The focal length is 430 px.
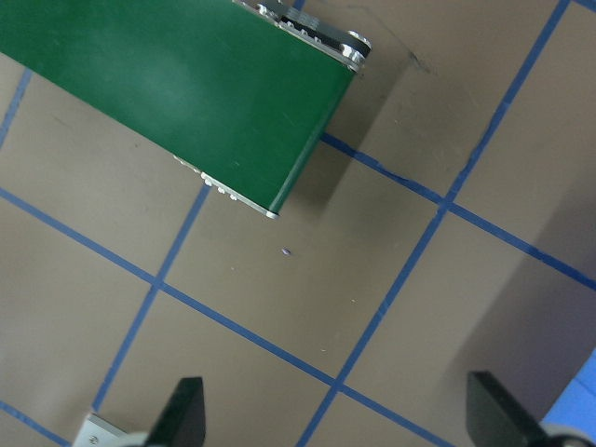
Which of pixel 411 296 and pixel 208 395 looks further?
pixel 208 395

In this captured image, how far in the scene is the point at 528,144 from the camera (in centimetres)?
44.7

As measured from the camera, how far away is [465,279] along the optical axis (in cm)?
47.1

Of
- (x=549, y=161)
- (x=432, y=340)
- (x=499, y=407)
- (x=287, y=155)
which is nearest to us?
(x=499, y=407)

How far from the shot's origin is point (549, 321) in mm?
467

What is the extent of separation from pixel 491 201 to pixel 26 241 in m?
0.540

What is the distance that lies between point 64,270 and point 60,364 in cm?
12.1

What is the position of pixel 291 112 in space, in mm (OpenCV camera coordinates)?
(-10, -103, 401)

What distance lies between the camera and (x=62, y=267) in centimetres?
51.9

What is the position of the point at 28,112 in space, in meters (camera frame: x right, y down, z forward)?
(-0.318, -0.129, 0.499)

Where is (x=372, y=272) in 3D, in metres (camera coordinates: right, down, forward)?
(0.079, 0.055, 0.480)

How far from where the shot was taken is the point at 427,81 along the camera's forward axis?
0.450 meters

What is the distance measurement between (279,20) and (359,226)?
8.86 inches

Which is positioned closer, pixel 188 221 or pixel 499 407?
pixel 499 407

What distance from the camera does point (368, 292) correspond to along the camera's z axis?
0.484 meters

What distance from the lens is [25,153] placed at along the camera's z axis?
1.660ft

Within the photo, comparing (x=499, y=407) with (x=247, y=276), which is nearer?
(x=499, y=407)

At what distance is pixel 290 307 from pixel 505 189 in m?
0.267

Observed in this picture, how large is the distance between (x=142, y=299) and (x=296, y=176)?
251 millimetres

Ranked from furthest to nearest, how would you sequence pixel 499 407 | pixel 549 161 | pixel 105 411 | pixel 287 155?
pixel 105 411, pixel 549 161, pixel 287 155, pixel 499 407

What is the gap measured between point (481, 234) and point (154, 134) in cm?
35.3

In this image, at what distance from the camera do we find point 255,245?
0.490 metres

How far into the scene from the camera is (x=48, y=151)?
502 millimetres
